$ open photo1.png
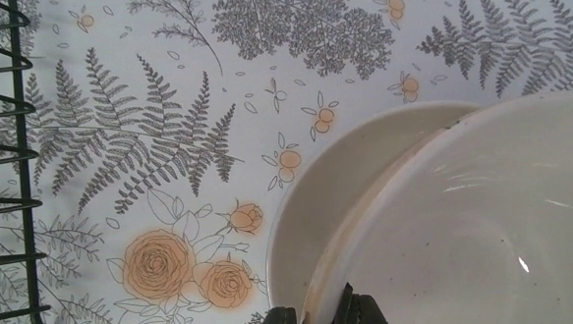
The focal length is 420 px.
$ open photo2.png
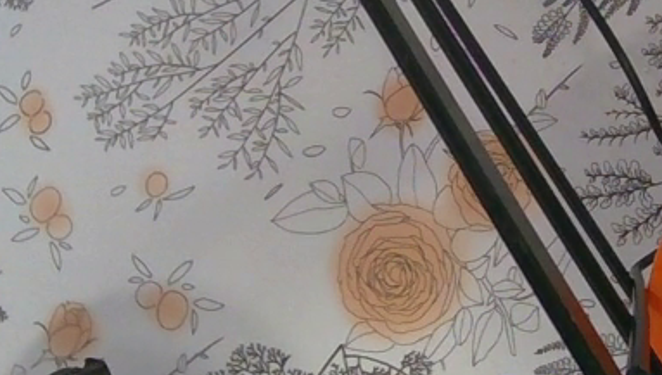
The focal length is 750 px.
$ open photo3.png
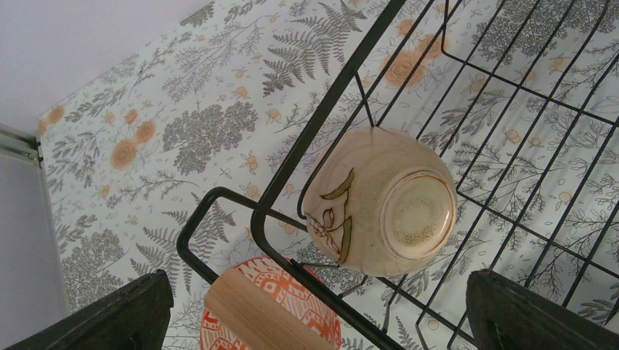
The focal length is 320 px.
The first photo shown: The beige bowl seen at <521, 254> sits 0.148m from the camera.
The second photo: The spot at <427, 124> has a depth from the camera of 0.236m.
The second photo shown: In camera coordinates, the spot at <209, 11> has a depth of 0.264m.
